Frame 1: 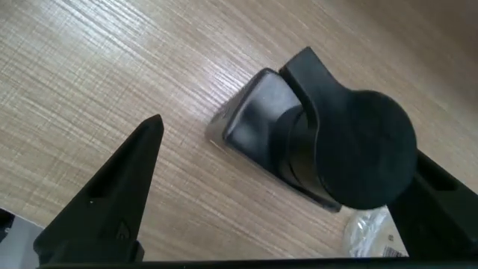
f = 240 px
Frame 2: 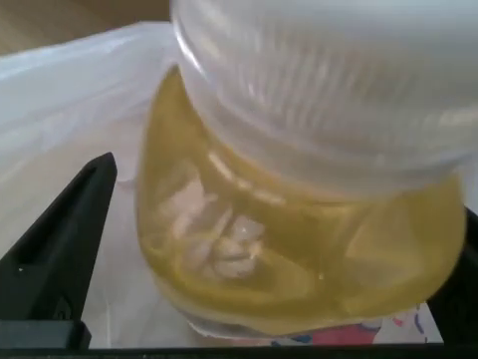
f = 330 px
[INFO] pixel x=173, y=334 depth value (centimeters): 17.1
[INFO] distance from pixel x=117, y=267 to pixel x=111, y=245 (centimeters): 1.3
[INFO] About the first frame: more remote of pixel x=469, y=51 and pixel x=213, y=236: pixel x=469, y=51
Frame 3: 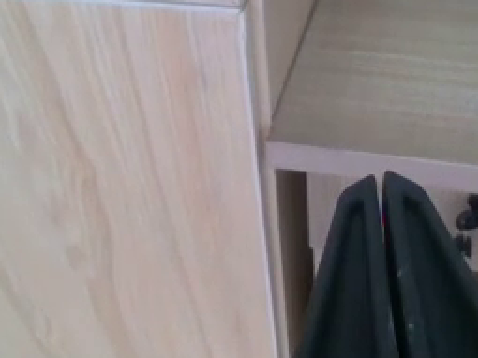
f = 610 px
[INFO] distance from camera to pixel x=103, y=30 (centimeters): 45.8
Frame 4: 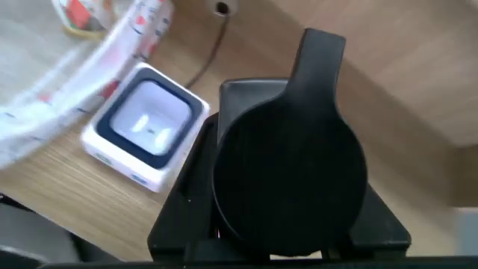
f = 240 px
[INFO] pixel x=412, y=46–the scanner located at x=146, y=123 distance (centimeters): 44.3
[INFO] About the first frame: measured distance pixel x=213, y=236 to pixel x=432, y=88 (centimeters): 23.7
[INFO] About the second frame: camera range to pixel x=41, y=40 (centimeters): 25.2
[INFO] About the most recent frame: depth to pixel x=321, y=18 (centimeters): 44.6
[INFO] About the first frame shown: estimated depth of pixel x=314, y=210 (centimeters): 20.9
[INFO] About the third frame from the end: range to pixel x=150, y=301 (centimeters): 17.6
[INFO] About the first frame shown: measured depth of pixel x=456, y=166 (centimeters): 23.4
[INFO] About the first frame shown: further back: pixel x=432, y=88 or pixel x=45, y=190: pixel x=432, y=88
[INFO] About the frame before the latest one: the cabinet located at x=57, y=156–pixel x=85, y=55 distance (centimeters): 11.0
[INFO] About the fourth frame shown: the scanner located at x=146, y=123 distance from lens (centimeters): 26.6
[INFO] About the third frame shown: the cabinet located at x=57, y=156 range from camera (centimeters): 54.8
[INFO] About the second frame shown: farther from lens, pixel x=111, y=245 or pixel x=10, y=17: pixel x=10, y=17
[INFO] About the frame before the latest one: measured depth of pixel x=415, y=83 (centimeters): 51.9
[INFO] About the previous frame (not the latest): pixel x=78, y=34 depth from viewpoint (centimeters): 46.6
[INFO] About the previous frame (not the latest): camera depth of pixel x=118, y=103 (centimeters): 49.8
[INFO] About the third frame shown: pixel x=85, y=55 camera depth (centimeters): 47.6
